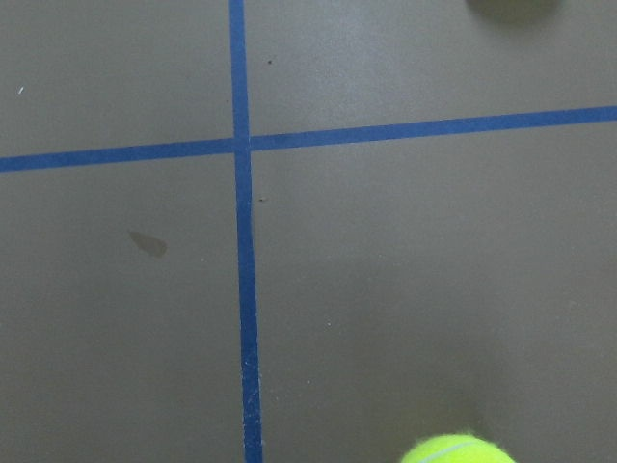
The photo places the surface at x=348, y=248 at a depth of 270 mm.
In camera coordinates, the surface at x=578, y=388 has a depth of 251 mm.
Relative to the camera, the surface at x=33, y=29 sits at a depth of 308 mm.
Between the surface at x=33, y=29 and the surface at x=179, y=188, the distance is 161 mm.
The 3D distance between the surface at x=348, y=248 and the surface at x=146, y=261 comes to 124 mm.
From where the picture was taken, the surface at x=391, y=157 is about 282 mm away.
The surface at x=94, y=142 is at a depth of 289 mm.
